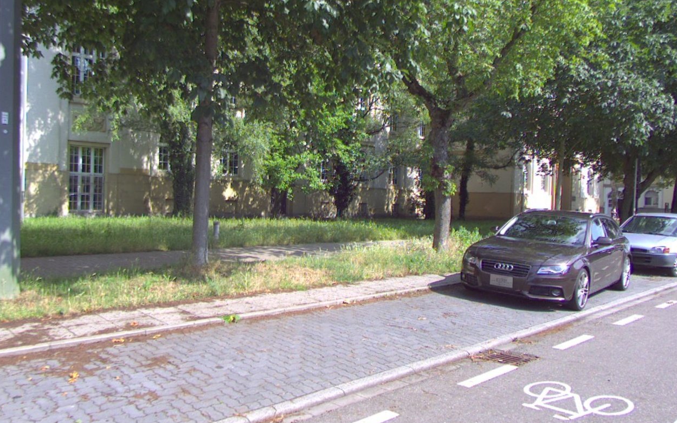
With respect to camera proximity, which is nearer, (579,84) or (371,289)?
(371,289)

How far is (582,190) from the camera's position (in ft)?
175

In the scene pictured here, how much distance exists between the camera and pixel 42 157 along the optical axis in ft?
71.8

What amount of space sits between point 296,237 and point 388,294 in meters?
7.07

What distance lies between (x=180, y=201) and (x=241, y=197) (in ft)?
25.6

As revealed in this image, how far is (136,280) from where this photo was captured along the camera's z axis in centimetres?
780

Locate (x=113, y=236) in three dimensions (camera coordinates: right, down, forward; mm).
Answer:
(-5491, 609, 12541)

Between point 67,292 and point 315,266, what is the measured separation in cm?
492

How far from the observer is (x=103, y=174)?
24.4m

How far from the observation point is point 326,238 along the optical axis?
16108 mm

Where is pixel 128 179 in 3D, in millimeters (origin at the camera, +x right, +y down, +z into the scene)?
(-10088, -1511, 24788)

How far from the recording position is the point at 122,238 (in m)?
12.0

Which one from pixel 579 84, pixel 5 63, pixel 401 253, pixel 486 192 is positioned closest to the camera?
pixel 5 63

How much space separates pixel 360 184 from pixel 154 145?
16.9m

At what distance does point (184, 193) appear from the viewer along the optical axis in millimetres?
24209

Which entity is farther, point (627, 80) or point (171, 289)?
point (627, 80)

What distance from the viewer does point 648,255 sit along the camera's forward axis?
44.0 ft

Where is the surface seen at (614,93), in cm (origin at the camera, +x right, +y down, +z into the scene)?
(752, -314, 1601)

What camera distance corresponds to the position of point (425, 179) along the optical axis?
46.4 feet

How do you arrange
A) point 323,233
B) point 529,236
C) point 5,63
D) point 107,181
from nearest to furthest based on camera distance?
1. point 5,63
2. point 529,236
3. point 323,233
4. point 107,181

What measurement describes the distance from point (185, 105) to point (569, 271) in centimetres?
1607

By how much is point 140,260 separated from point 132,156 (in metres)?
16.2
